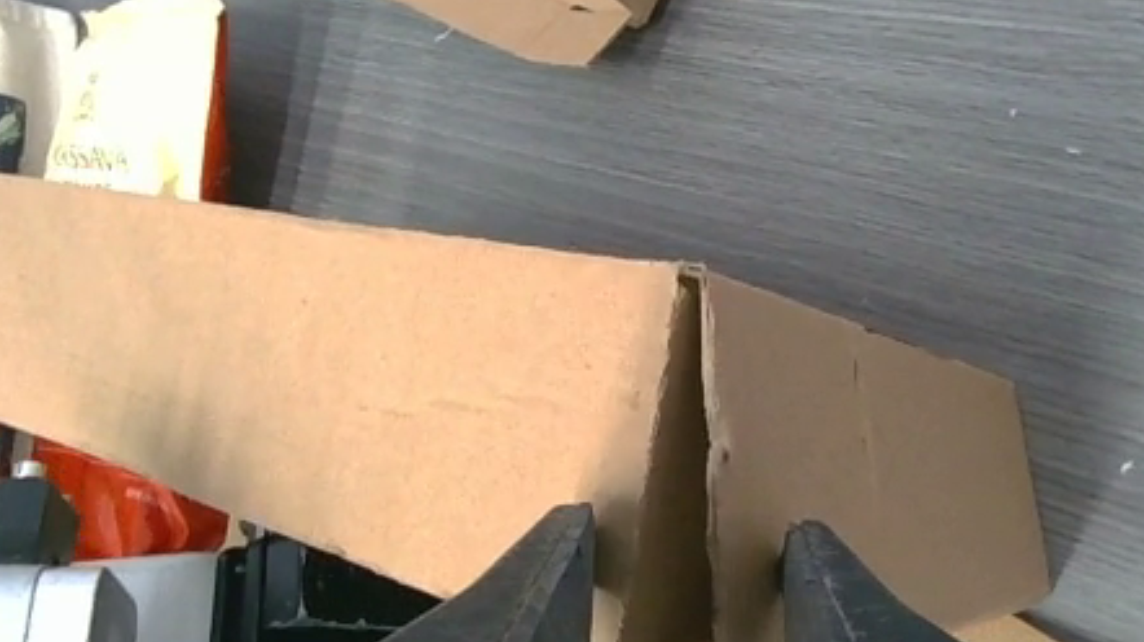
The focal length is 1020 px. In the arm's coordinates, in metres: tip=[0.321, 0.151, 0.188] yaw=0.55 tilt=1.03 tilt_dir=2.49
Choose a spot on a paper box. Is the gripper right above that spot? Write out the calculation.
Paper box: at (340, 371)
Spot straight below the gripper: (686, 532)
Offset right in the picture ≈ -0.066 m
Offset up in the picture ≈ 0.026 m
Picture right, in the arm's axes = (cos(yaw), sin(yaw)) = (cos(0.55), sin(0.55)) = (0.853, 0.523)
Picture up, in the arm's axes = (-sin(yaw), cos(yaw)) = (-0.523, 0.853)
Move = offset right × picture right + offset up × picture up = -0.066 × (0.853, 0.523) + 0.026 × (-0.523, 0.853) = (-0.070, -0.012) m
Target = tip + move = (0.321, 0.151) + (-0.070, -0.012) = (0.251, 0.139) m
Distance to move = √((-0.070)² + (-0.012)²) = 0.071 m
Lined up (within 0.02 m)? 0.071 ≥ 0.02, so no
